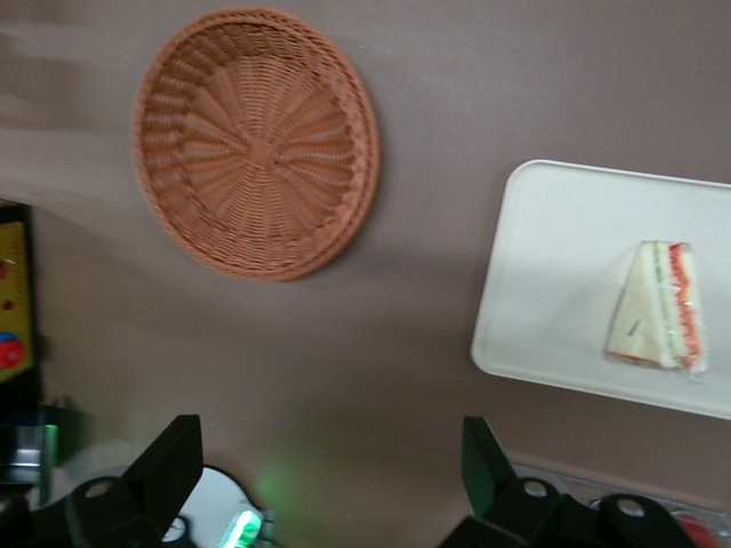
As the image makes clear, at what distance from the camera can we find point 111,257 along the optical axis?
0.62 meters

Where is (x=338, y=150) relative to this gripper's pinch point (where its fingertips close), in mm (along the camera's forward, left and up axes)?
(347, 23, 202)

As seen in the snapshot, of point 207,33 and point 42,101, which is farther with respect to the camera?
point 42,101

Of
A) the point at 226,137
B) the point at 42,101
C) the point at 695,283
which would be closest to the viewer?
the point at 695,283

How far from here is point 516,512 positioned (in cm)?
9.6

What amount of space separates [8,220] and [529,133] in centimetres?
68.0

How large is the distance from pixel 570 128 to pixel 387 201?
0.706ft

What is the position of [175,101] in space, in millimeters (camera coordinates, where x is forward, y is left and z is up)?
(518, 227, 211)

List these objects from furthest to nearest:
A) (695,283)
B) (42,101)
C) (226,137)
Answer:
(42,101), (226,137), (695,283)

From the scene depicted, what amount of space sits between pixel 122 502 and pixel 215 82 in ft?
1.70

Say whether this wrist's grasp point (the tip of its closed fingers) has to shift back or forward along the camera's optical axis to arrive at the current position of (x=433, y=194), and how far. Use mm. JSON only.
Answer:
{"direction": "forward", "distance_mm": 358}

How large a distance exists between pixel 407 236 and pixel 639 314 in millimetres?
273

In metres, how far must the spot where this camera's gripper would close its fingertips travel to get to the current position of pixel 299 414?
0.51

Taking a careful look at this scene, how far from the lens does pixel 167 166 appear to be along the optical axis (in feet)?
1.78

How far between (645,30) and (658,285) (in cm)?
26.1

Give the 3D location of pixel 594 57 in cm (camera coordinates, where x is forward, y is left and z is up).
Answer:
(45.6, -23.4, 23.0)

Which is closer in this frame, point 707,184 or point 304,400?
point 707,184

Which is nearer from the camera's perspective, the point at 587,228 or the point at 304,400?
the point at 587,228

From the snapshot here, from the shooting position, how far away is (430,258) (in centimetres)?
54.3

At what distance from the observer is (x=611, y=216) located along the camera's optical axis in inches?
19.42

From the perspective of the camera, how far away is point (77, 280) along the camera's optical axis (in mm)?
645

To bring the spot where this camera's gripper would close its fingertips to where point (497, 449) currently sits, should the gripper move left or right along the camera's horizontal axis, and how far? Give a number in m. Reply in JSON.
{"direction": "right", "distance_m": 0.047}

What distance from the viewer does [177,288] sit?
2.030ft

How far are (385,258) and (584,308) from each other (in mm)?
246

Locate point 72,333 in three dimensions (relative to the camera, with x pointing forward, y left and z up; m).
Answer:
(0.673, 0.453, -0.083)

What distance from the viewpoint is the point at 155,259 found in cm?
61.2

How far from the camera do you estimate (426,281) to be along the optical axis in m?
0.55
